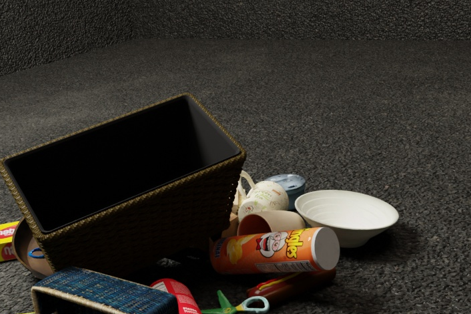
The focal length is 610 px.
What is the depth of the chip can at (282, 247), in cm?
94.4
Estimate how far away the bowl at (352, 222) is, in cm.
107.0
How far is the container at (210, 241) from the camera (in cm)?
111.1
